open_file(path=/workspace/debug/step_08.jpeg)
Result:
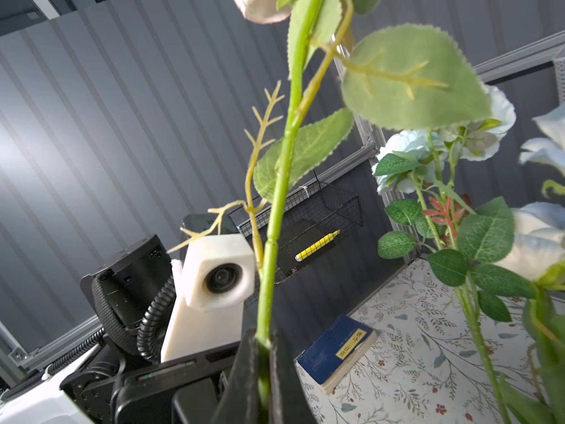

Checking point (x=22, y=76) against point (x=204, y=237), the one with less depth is point (x=204, y=237).
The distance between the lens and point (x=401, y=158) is 10.1 inches.
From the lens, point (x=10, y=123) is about 16.8 inches away.
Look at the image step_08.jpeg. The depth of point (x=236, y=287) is 5.2 inches.
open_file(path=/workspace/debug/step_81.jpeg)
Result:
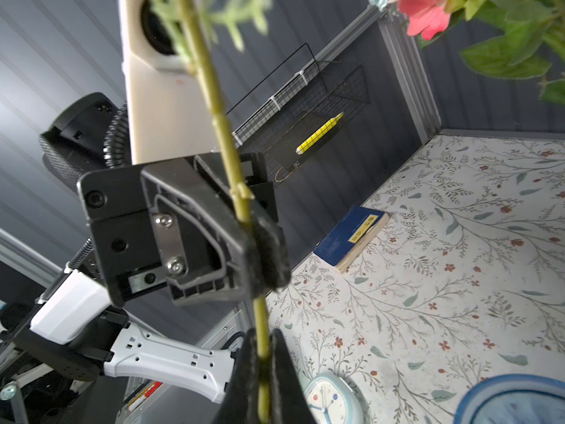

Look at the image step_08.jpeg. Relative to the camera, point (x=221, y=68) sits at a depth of 22.5 inches.
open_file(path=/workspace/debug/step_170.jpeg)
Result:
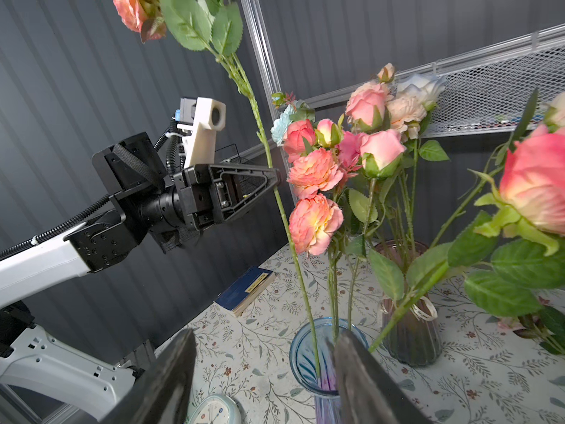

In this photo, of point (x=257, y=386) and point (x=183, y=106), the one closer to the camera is point (x=183, y=106).
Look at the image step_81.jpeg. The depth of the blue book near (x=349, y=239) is 25.2 inches.
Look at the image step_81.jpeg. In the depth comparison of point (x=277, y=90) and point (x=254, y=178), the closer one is point (x=254, y=178).
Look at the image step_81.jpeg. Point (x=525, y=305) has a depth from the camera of 14.9 inches.
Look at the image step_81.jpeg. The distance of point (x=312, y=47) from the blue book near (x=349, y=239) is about 18.1 inches.
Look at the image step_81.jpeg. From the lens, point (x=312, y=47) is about 23.1 inches away.
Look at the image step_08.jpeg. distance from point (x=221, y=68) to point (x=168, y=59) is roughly 4.8 inches
